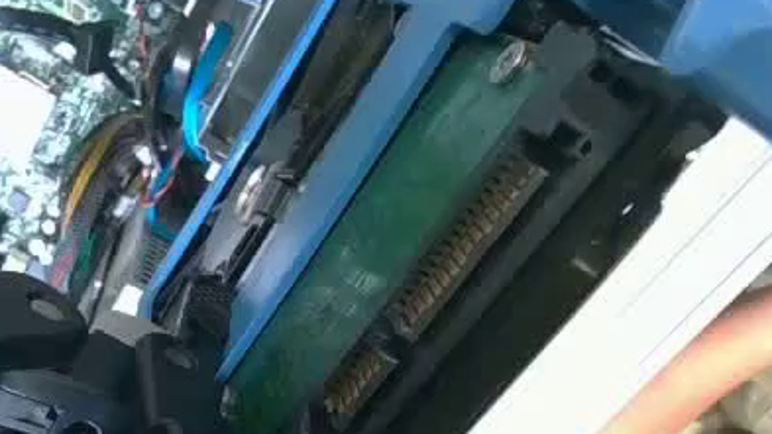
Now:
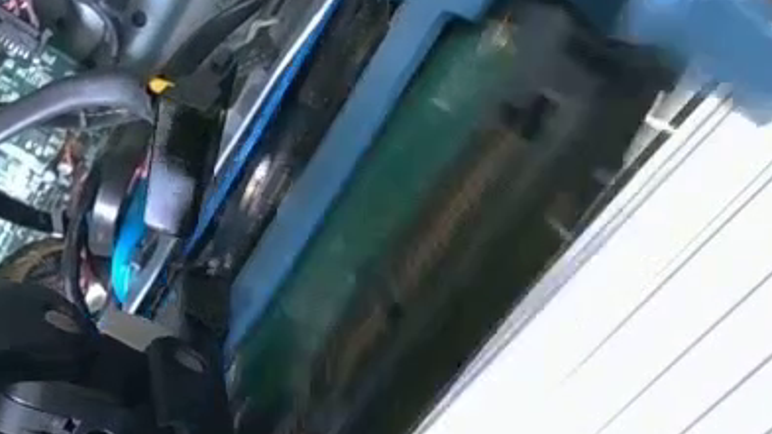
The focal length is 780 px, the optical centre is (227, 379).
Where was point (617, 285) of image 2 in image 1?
hidden
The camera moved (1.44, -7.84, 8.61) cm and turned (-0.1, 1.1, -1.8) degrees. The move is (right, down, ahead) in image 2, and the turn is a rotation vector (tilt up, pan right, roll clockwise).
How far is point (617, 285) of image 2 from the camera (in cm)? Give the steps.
Match in image 1: hidden, so can't triangulate
Depth by eye: about 36.6 cm
